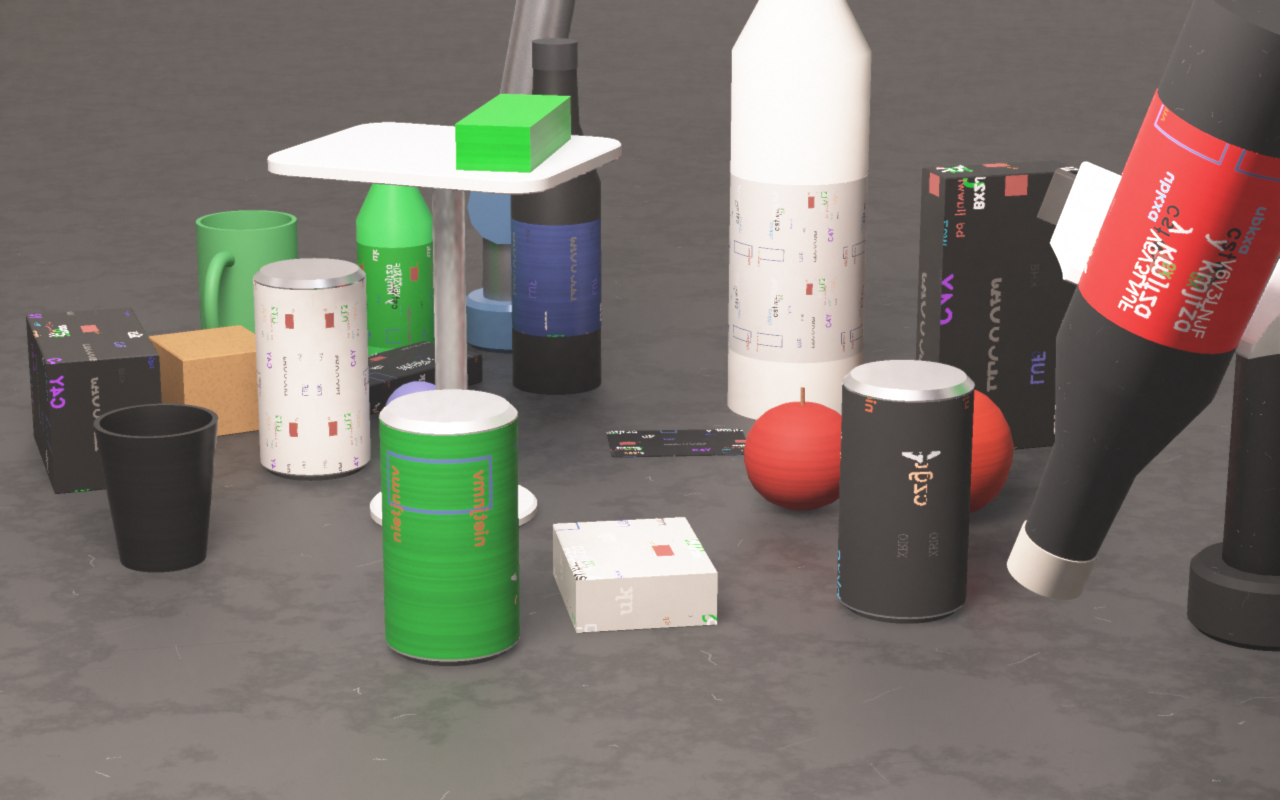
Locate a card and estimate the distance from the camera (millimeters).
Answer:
(676, 443), 1561 millimeters

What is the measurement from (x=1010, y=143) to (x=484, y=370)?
40.33 inches

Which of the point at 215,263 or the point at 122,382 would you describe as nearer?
the point at 122,382

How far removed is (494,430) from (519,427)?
0.416 metres

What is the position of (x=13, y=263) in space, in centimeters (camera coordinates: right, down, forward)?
(-51.0, -11.1, 204.4)

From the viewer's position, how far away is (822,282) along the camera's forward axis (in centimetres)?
158.3

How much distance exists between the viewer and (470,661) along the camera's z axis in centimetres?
120.6

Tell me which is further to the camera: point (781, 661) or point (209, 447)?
point (209, 447)

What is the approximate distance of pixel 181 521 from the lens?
4.354 feet

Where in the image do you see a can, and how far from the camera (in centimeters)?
(905,490), 124.1 centimeters

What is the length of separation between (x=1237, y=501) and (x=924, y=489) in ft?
0.502

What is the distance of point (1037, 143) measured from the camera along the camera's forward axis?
2.595 meters

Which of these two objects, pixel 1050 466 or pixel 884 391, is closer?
pixel 1050 466

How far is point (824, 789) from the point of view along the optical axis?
1.074 meters

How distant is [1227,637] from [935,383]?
0.621 ft

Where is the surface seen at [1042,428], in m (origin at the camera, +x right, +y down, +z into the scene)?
(0.249, 0.018, 1.554)

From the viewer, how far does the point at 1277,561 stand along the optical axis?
48.38 inches

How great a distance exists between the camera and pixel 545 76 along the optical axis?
1.628 meters

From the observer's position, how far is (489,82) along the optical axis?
9.788ft
